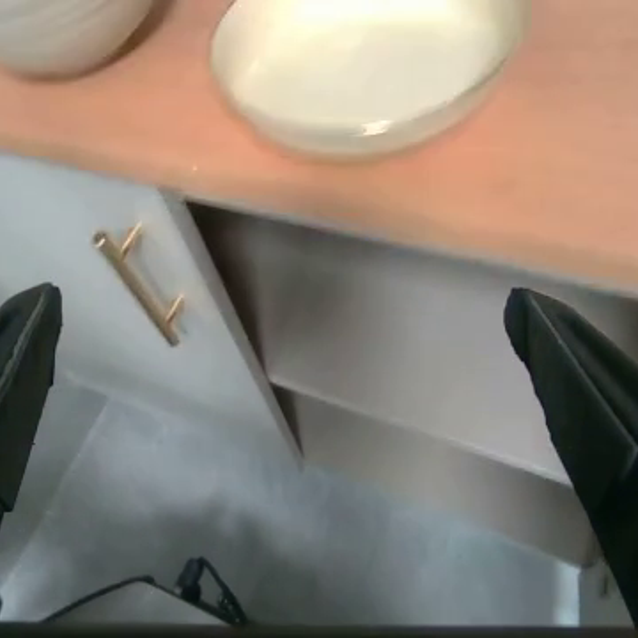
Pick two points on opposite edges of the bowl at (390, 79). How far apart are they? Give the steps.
True span ≈ 13.6 cm
Edges: (215, 79), (495, 79)
Span in pixels = 495 - 215 = 280 px
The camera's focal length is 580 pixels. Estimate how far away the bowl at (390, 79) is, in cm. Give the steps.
Depth = focal length × true span / span in pixels = 580 × 13.6 / 280 = 28.2 cm
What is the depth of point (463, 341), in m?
0.597
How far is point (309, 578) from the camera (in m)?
0.885
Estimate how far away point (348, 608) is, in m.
0.850
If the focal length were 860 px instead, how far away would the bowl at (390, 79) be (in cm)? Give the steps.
Depth = focal length × true span / span in pixels = 860 × 13.6 / 280 = 41.8 cm
